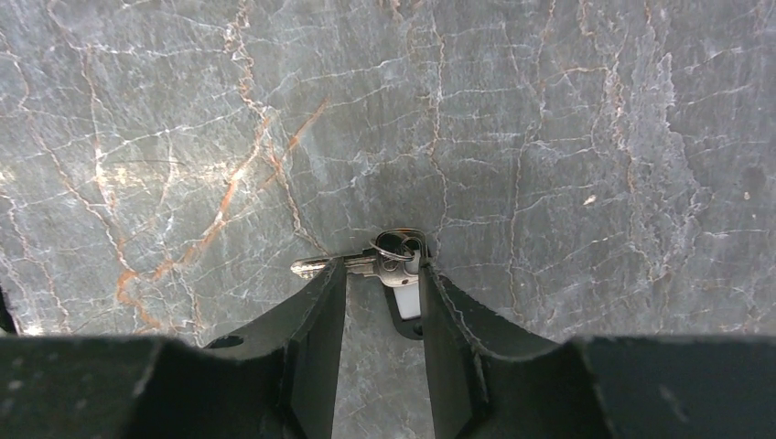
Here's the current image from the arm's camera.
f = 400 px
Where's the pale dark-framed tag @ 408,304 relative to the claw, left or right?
For the pale dark-framed tag @ 408,304, it's right.
